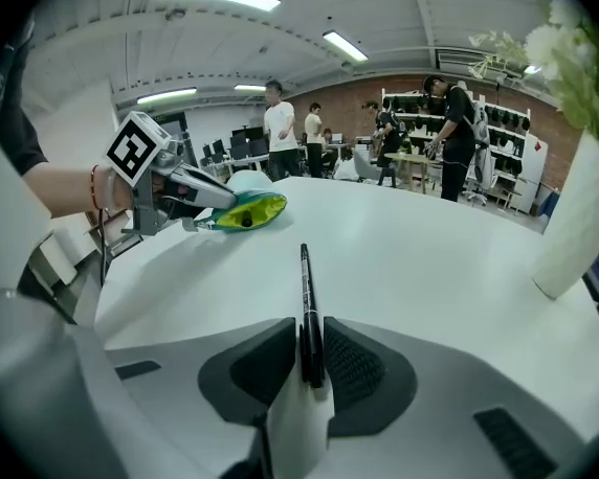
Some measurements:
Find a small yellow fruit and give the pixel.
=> can't see any small yellow fruit
Which has more distance from the camera: pixel (329, 128) or pixel (348, 245)?
=> pixel (329, 128)
Point to the pen, then give the depth in mm.
=> (306, 287), 143 millimetres
